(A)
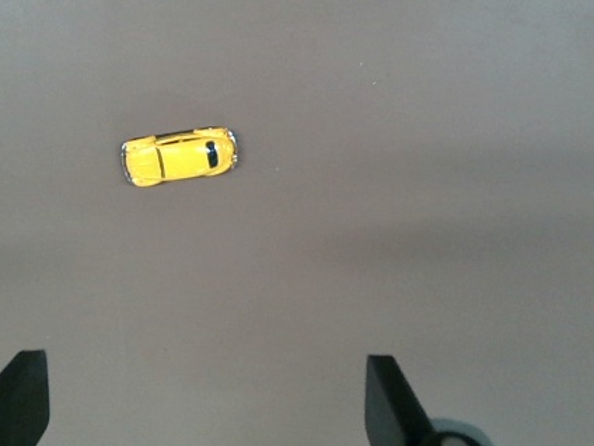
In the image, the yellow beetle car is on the left.
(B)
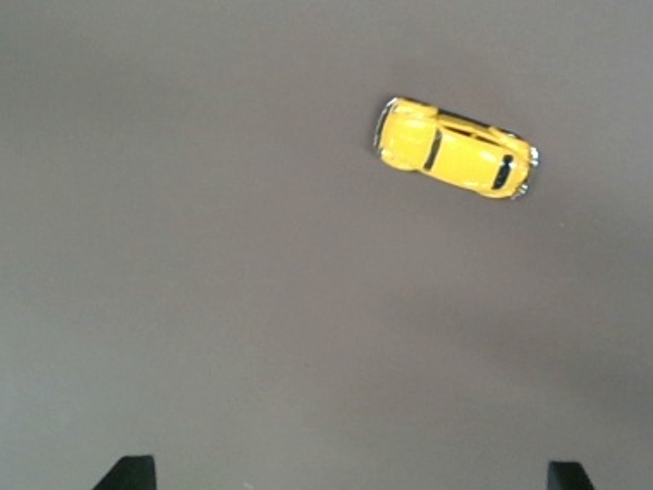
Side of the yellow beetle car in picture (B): right.
